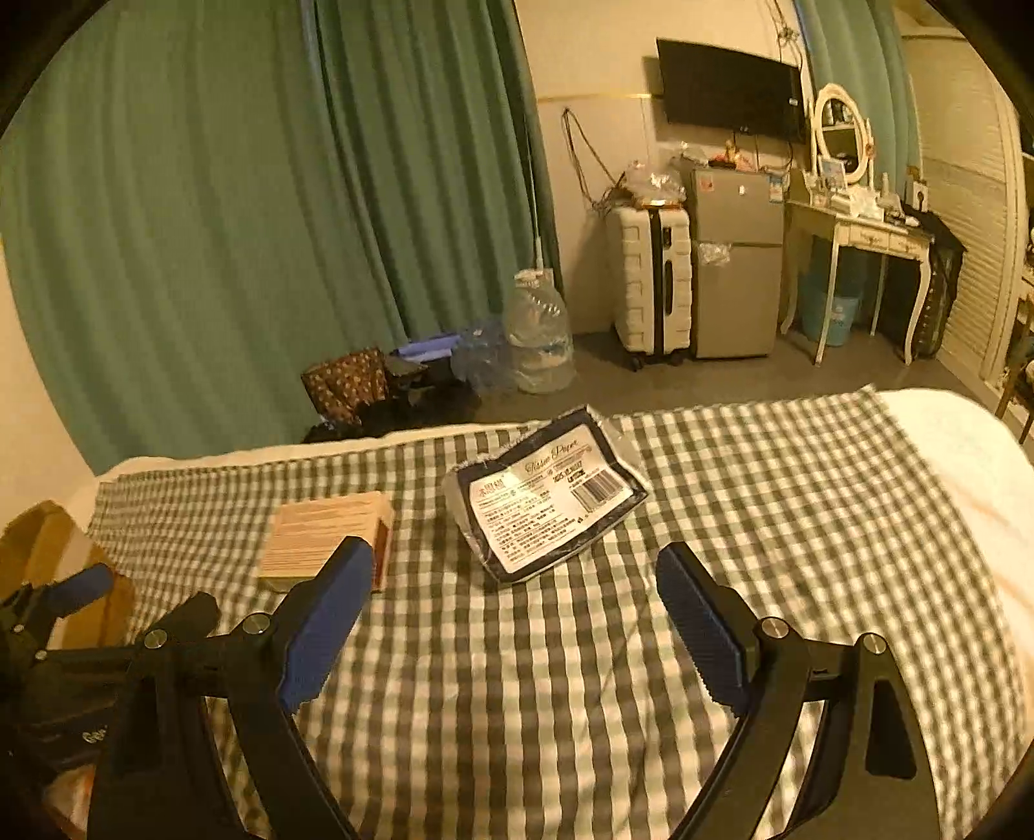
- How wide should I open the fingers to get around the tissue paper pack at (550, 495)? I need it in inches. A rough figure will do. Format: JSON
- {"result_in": 3}
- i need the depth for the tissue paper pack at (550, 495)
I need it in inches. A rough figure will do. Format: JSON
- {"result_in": 10}
